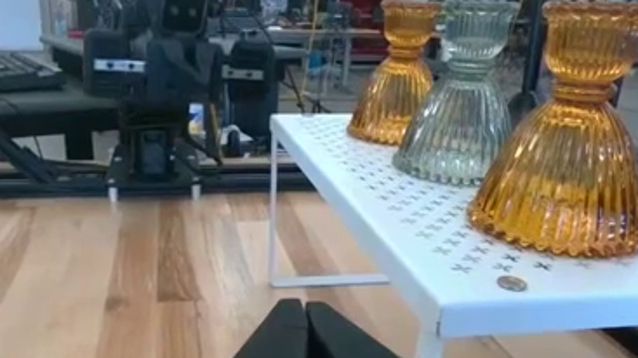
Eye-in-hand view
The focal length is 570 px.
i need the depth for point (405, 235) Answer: 0.231 m
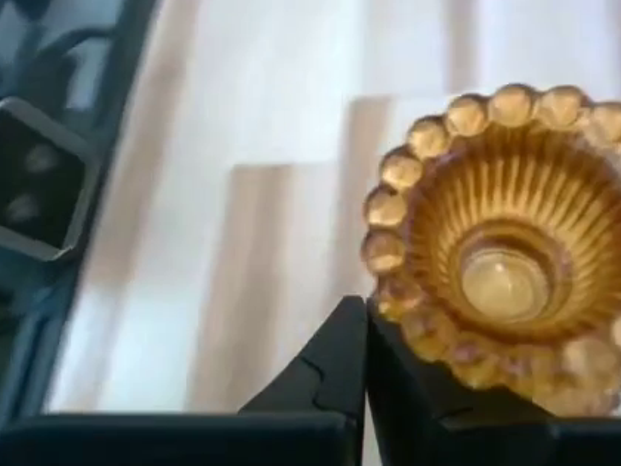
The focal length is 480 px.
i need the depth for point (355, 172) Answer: 0.158 m
